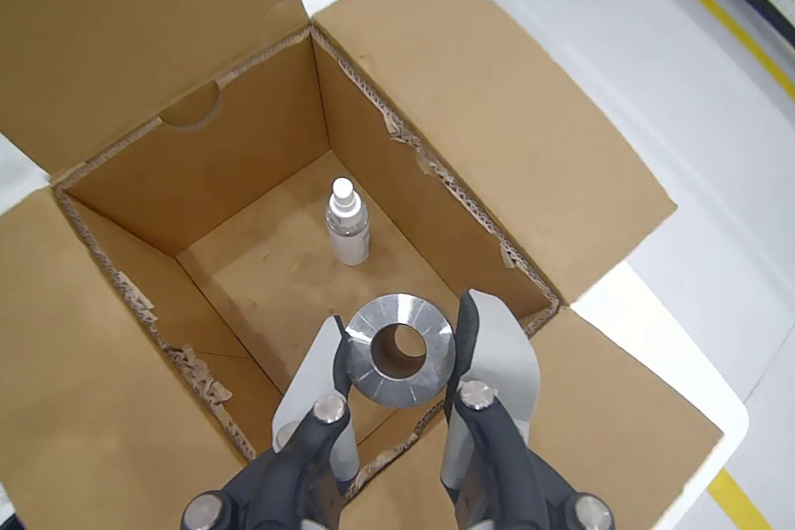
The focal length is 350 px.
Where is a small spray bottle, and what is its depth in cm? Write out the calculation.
Location: (345, 226)
Opposite edges: (326, 224), (369, 219)
Size in pixels = √((369 - 326)² + (224 - 219)²) = 43 px
Physical size ≈ 3.9 cm
Distance from the camera = focal length × physical size / size in pixels = 350 × 3.9 / 43 = 31.7 cm
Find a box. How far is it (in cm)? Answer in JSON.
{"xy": [467, 104], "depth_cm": 26.8}
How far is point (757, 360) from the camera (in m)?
1.138
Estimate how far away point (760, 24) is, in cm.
141.6
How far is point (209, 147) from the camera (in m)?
0.292
